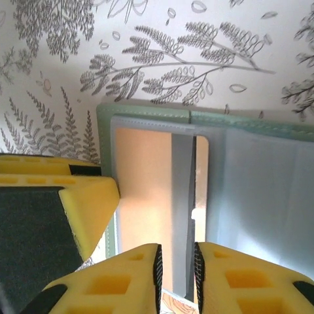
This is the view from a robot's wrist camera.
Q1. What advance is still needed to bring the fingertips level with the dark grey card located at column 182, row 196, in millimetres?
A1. 35 mm

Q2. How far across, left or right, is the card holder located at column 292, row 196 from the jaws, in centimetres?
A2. 4.3 cm to the right

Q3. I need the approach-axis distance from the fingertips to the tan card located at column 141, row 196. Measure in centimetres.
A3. 4.7 cm

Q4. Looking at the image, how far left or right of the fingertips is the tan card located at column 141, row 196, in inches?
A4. 0.7 in to the left

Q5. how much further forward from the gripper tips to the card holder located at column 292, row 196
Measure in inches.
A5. 0.4 in

